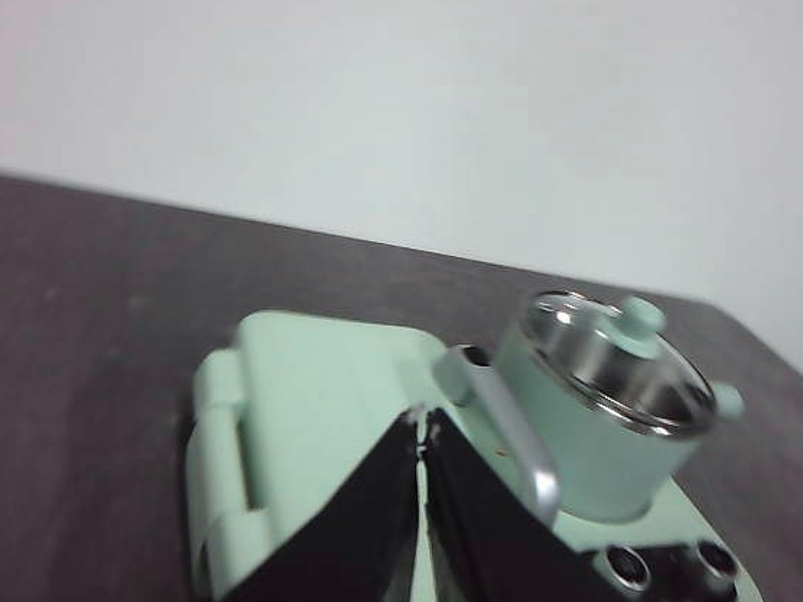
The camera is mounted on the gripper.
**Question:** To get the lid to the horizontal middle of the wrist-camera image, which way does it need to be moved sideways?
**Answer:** left

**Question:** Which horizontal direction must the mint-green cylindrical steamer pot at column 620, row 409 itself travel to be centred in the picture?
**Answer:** left

